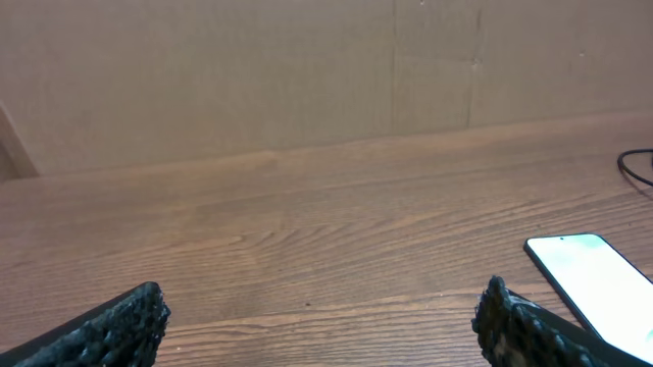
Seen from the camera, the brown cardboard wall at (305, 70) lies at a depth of 57 cm.
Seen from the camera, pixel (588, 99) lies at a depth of 62 cm.
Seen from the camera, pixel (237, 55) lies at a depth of 55 cm.
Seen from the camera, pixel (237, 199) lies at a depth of 48 cm.
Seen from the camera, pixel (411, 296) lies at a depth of 30 cm.
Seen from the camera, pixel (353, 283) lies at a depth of 32 cm.
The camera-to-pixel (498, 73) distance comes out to 59 cm.
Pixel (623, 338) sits 24 cm from the camera.
